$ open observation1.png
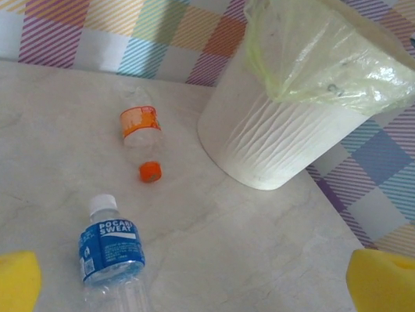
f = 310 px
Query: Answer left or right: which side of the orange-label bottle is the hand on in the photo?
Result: right
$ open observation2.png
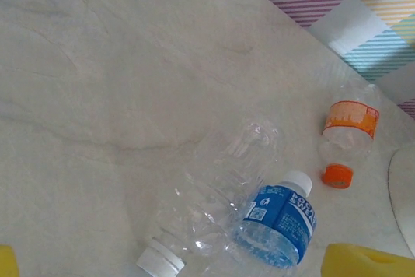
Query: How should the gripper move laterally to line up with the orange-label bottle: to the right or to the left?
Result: right
